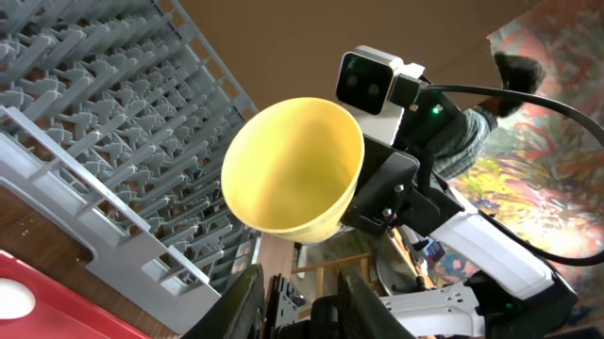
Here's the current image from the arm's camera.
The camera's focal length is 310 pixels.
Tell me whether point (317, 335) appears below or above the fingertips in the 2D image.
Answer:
below
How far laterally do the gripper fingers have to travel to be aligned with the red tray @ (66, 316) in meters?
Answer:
left by 0.237
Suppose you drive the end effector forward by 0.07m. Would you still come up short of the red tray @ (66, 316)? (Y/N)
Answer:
Y
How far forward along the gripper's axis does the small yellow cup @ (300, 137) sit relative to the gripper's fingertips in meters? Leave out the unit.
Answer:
0.111
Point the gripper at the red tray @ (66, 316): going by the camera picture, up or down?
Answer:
down
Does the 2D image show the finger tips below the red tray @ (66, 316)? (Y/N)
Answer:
N
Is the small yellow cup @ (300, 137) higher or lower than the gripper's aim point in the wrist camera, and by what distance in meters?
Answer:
up by 0.007
